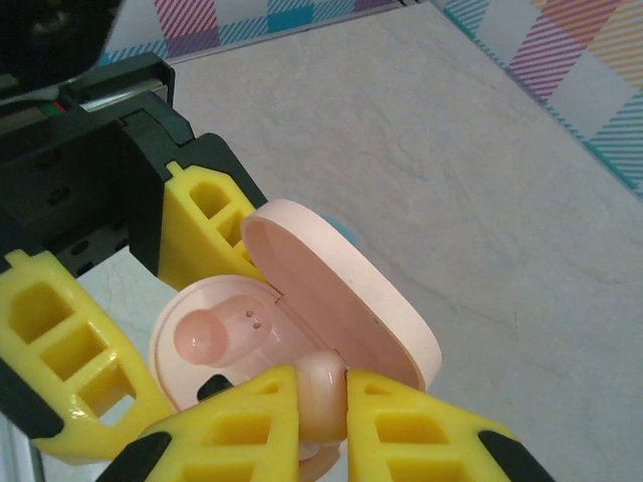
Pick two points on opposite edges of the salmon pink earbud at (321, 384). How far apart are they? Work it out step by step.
Real size: about 1.9 cm
Endpoints: (319, 351), (326, 444)
Size in the image = sqrt((326 - 319)^2 + (444 - 351)^2) = 93 px
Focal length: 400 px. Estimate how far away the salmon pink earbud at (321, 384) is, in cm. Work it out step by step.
Distance from the camera = focal length * real size / size in the image = 400 * 1.9 / 93 = 8.2 cm
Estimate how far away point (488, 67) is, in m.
0.612
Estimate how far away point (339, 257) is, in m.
0.076
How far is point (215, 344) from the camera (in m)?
0.109
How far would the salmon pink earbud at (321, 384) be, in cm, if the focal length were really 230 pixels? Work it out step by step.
Distance from the camera = focal length * real size / size in the image = 230 * 1.9 / 93 = 4.7 cm
